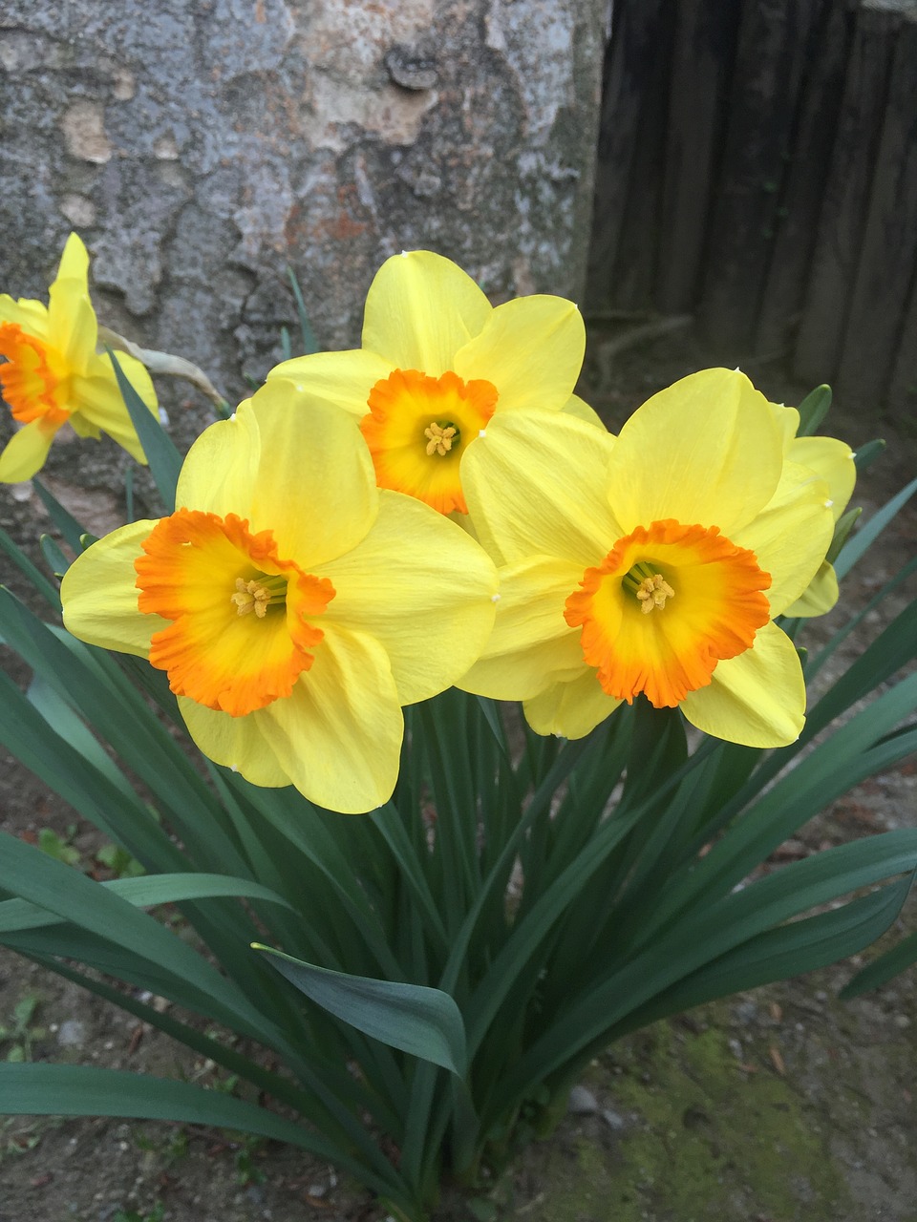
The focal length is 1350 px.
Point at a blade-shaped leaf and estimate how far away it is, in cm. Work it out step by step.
Pixel: (384, 1009)
Opposite edges: (254, 946), (465, 1046)
Size in pixels = √((465 − 254)² + (1046 − 946)²) = 233 px
Actual size ≈ 5.3 cm
Distance from the camera = focal length × actual size / size in pixels = 1350 × 5.3 / 233 = 30.7 cm
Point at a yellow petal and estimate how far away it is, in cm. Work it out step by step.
Pixel: (415, 596)
Opposite edges: (382, 493), (448, 685)
Size in pixels = √((448 − 382)² + (685 − 493)²) = 203 px
Actual size ≈ 4.2 cm
Distance from the camera = focal length × actual size / size in pixels = 1350 × 4.2 / 203 = 27.9 cm
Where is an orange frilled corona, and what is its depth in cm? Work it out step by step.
Pixel: (668, 610)
Opposite edges: (585, 659), (756, 561)
Size in pixels = √((756 − 585)² + (659 − 561)²) = 197 px
Actual size ≈ 4.2 cm
Distance from the camera = focal length × actual size / size in pixels = 1350 × 4.2 / 197 = 28.8 cm
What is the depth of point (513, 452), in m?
0.285
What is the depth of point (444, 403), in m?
0.317
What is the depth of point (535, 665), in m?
0.291
